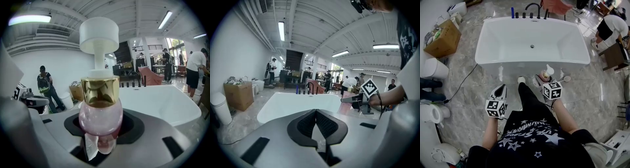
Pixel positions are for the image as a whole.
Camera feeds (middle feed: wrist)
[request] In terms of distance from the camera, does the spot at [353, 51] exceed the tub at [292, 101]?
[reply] Yes.
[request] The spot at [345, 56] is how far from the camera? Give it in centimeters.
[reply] 293.6 centimeters.
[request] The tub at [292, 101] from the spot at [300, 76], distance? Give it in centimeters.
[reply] 292.0 centimeters.
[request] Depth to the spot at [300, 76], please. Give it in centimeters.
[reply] 358.7 centimeters.
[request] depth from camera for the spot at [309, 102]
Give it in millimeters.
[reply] 1040 millimeters.
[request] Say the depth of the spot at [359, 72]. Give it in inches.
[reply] 174.0 inches.
